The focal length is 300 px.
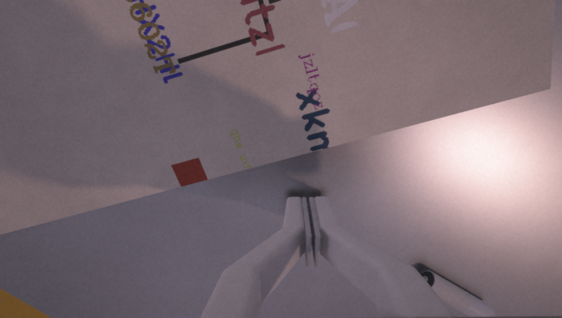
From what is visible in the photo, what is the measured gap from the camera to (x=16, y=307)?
3.485 ft

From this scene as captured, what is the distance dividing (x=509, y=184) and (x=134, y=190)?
0.173 m

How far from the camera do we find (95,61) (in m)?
0.116

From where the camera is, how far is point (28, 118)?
4.91 inches

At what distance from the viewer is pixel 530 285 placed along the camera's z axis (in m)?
0.160

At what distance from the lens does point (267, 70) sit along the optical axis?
0.118 meters

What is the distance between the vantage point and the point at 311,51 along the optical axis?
0.378 ft

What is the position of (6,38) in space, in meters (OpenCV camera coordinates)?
(-0.104, -0.046, 0.113)

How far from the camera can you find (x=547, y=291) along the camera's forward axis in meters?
0.162

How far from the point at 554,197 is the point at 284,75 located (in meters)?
0.139

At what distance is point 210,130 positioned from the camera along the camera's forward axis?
0.127 metres

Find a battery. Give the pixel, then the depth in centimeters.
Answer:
[457,297], 15.0 centimeters

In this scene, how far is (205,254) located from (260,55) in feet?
0.330

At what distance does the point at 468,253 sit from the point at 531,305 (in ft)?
0.187

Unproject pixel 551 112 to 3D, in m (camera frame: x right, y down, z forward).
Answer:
(0.114, -0.019, 0.125)
